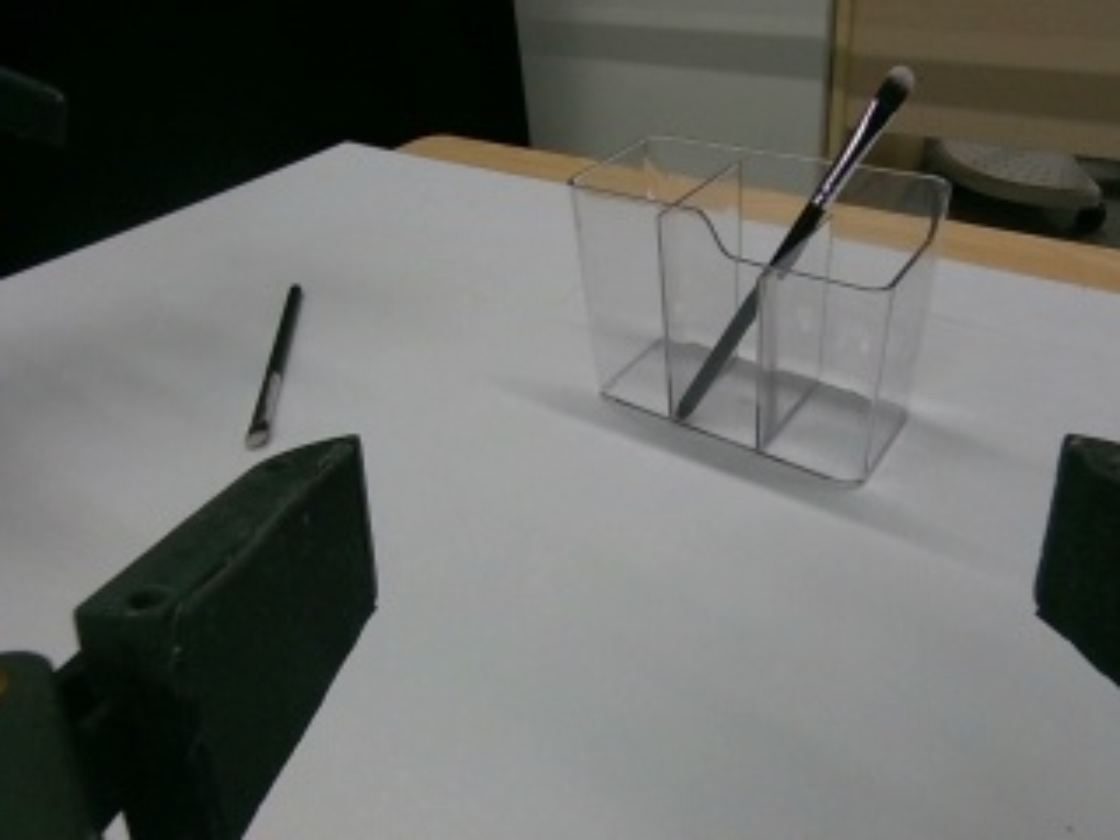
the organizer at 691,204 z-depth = 28.5 cm.
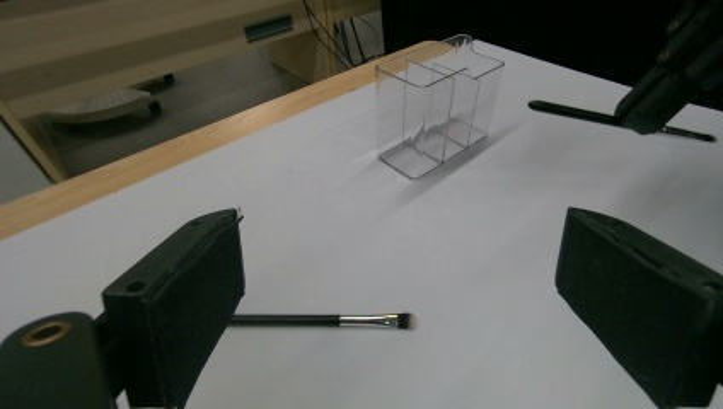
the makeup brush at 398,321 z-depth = 25.9 cm.
